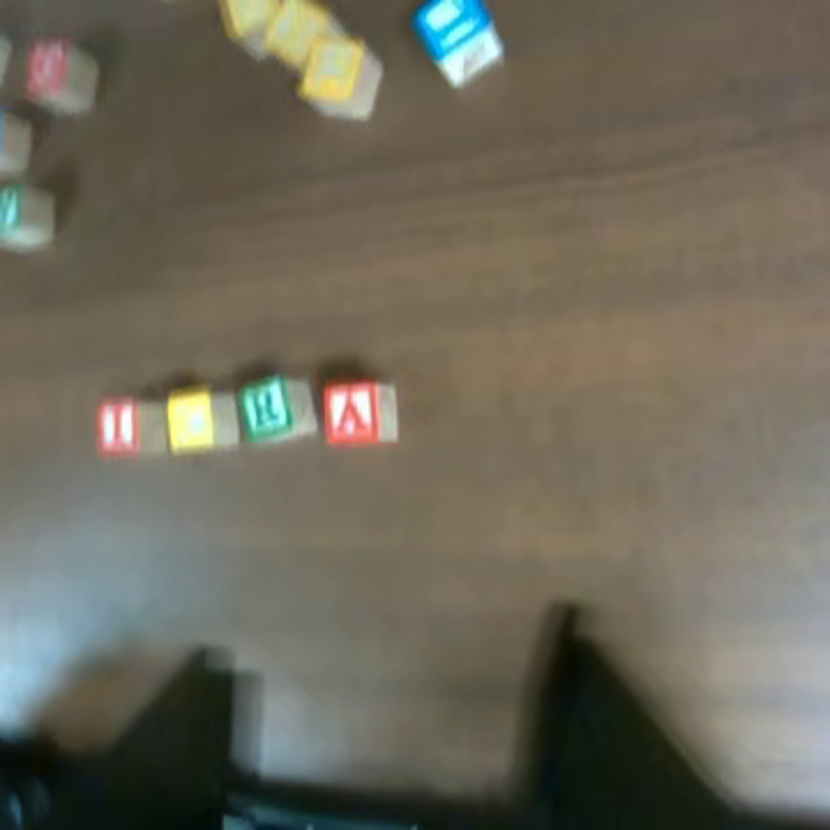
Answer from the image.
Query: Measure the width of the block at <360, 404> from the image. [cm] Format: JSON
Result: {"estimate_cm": 3.7}
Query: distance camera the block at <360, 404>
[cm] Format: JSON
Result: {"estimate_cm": 39.4}
